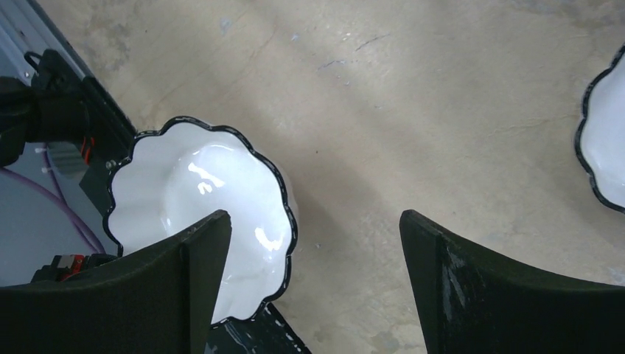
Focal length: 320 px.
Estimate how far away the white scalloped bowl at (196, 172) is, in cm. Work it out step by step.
Real size: about 13.3 cm
Opposite edges: (131, 154), (288, 277)
Apparent size = sqrt((288 - 131)^2 + (277 - 154)^2) = 199 px
Distance = focal length * real size / apparent size = 320 * 13.3 / 199 = 21.4 cm
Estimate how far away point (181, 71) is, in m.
0.368
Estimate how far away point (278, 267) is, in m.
0.210
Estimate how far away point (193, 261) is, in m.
0.104
